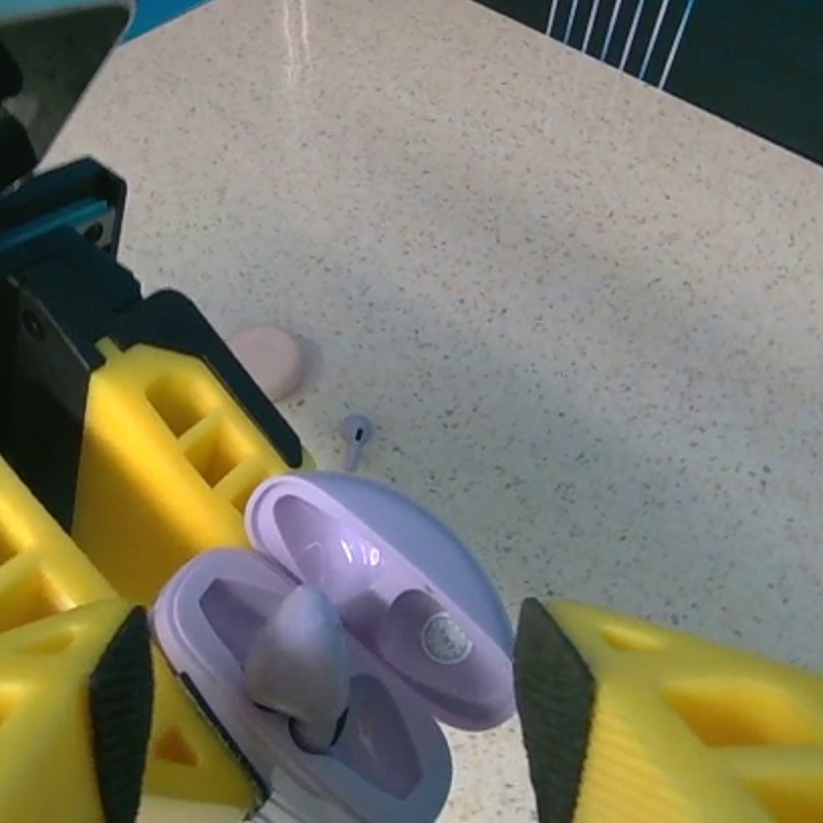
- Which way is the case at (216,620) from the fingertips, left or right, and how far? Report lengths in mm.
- Looks like 16 mm to the left.
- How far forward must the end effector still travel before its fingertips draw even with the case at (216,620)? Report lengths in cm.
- 1.5 cm.
